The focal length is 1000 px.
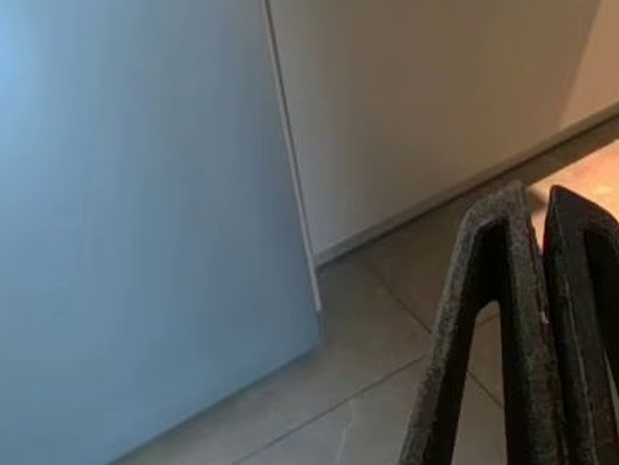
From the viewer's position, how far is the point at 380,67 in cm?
120.6

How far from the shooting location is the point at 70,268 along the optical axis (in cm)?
105.1

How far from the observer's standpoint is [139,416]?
1.226 m

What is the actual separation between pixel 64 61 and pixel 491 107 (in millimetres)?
625

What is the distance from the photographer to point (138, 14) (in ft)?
3.063

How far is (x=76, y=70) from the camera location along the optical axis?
0.933 meters

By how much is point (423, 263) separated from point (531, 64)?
12.55 inches

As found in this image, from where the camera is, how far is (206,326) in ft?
3.927

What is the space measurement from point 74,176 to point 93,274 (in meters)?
0.122

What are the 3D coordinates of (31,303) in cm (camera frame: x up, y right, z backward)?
(-7.0, -27.1, -105.1)

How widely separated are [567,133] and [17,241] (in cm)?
82.3

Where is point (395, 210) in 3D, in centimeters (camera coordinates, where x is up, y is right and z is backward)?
(3.1, 11.9, -137.1)

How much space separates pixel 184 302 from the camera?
1.156 m

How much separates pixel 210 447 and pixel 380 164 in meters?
0.412

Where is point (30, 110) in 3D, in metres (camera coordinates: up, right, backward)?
(0.108, -0.241, -0.933)

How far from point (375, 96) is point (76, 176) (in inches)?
15.62

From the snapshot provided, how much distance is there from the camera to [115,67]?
3.114ft

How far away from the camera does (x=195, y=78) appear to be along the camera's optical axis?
99.9cm
